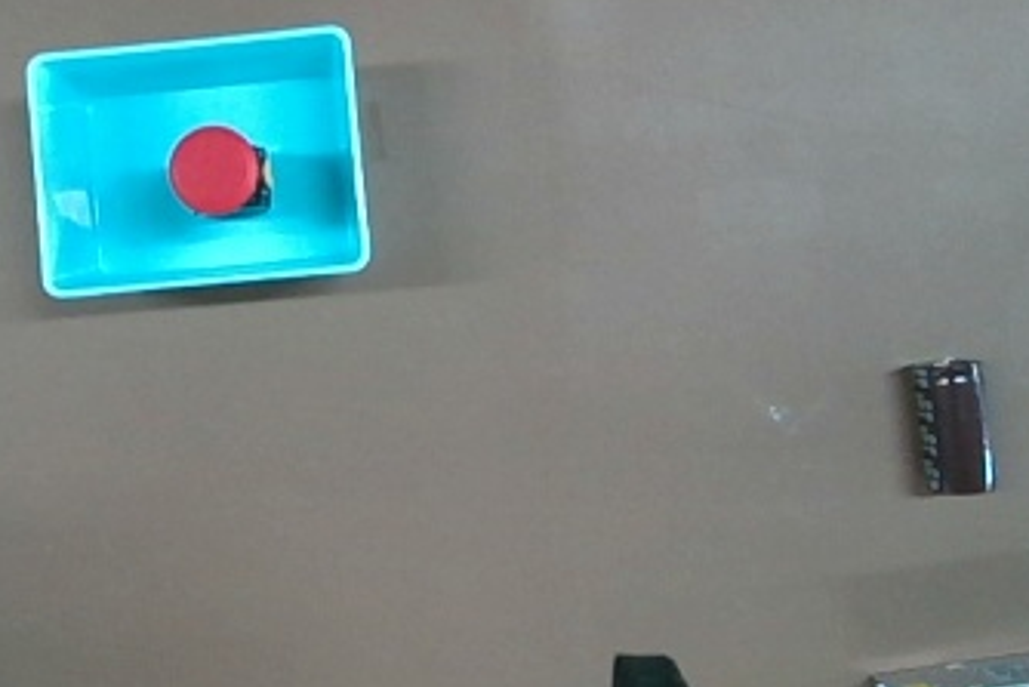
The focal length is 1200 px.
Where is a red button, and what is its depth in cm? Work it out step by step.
Pixel: (214, 164)
Edge pixels: (170, 170), (260, 170)
Size in the image = 260 - 170 = 90 px
True size ≈ 3.8 cm
Depth = focal length · true size / size in the image = 1200 · 3.8 / 90 = 50.7 cm
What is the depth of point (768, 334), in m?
0.580
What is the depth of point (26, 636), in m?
0.583
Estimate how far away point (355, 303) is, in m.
0.587
